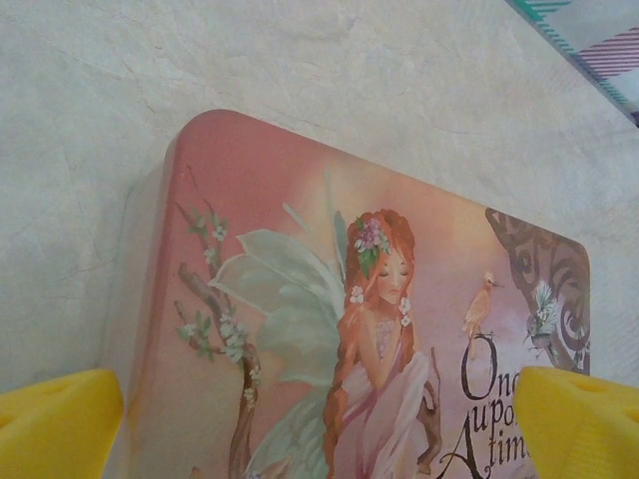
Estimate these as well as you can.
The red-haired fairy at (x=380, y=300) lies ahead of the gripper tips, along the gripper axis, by four centimetres.
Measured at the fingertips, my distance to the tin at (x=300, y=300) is three centimetres.
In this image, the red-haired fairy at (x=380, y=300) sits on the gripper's right.
